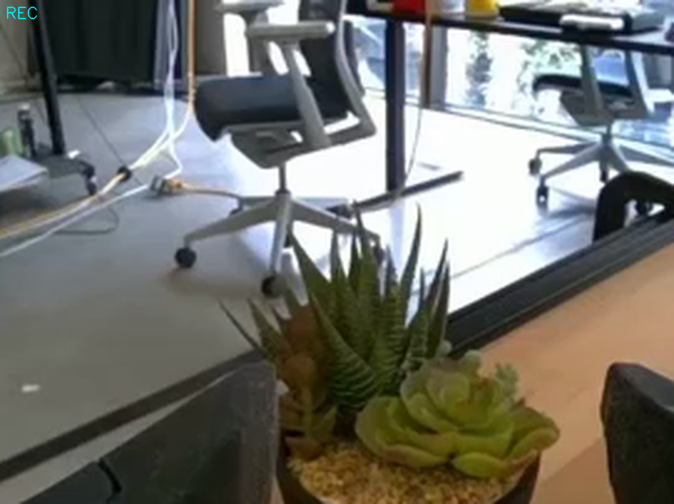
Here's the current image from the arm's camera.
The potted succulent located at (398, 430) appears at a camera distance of 0.30 meters.
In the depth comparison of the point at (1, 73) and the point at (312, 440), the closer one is the point at (312, 440).
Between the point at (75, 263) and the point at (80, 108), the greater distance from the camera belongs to the point at (80, 108).
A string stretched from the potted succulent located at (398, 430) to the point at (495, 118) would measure 3.80 meters.
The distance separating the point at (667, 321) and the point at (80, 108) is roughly 4.69 meters.
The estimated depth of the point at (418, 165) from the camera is 3.58 meters.
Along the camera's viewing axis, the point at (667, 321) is 0.52 meters out.
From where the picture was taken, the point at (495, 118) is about 3.95 meters away.
